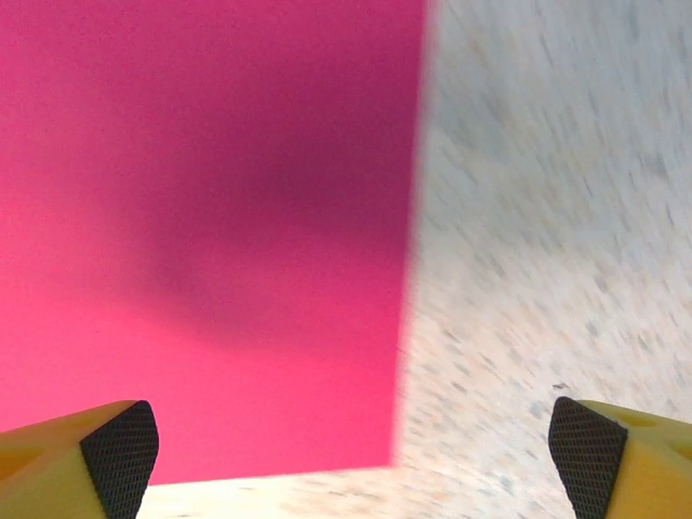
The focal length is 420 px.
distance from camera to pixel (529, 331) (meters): 0.152
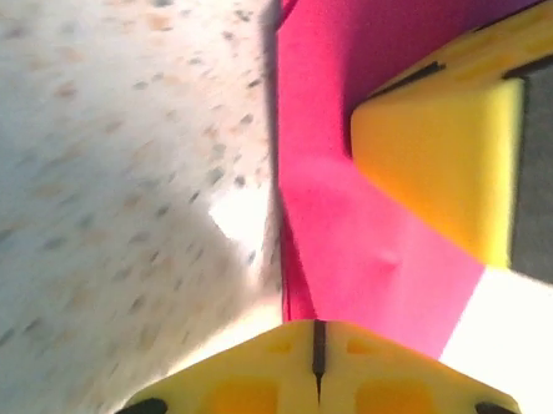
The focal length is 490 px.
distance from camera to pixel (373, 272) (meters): 0.121
